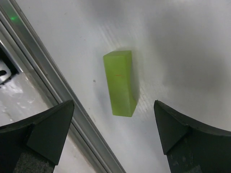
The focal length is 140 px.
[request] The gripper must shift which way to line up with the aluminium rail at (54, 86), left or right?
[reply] left
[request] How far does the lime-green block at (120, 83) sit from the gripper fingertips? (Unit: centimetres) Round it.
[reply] 2
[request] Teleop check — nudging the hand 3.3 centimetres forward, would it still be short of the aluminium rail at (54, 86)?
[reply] yes
